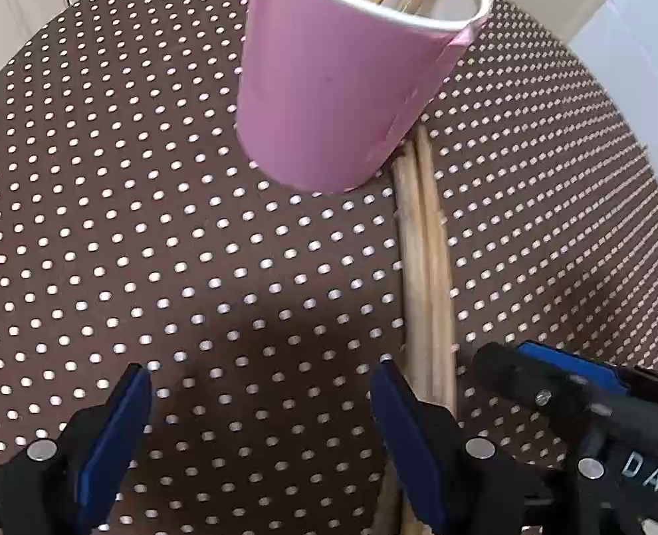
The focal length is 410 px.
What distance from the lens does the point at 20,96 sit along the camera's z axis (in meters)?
0.163

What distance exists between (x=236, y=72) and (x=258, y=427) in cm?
17.7

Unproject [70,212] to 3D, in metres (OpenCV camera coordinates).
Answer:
(-0.115, -0.025, 0.156)

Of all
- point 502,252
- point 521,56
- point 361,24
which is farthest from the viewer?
point 521,56

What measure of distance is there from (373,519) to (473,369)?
0.277 feet

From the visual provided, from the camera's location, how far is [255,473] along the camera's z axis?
150 mm

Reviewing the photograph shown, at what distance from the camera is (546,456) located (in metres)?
0.188

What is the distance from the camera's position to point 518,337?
20.1cm

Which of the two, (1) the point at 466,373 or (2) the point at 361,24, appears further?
(1) the point at 466,373

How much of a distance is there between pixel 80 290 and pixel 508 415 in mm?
213

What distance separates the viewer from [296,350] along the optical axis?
0.168 metres

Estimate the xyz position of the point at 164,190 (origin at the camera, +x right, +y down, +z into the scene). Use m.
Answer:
(-0.073, -0.035, 0.171)

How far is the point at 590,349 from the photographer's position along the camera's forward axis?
216 millimetres

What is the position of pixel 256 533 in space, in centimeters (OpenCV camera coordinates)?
(-2.5, 11.1, 14.2)

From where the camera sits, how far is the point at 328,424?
0.163 meters

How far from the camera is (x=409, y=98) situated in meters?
0.131

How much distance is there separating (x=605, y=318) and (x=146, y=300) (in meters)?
0.271

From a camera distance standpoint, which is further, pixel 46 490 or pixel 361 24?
pixel 361 24

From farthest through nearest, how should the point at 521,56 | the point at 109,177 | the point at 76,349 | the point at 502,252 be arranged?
1. the point at 521,56
2. the point at 502,252
3. the point at 109,177
4. the point at 76,349

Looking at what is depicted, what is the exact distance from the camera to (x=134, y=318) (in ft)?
0.503

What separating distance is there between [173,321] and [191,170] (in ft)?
0.230

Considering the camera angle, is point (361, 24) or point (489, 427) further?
point (489, 427)

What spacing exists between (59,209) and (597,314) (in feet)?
1.024
